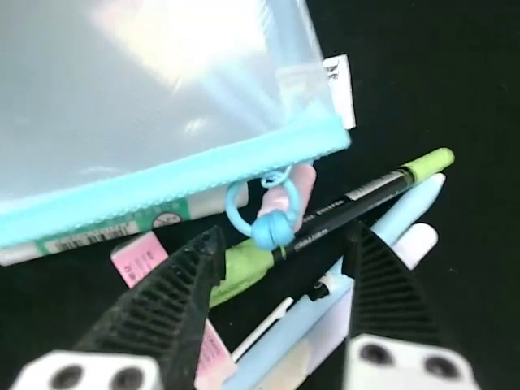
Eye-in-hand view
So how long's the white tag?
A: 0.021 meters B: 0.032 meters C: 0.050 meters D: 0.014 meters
B

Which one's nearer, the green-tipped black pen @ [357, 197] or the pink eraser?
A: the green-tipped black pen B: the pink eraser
B

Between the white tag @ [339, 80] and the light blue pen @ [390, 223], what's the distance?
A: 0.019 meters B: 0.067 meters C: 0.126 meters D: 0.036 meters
B

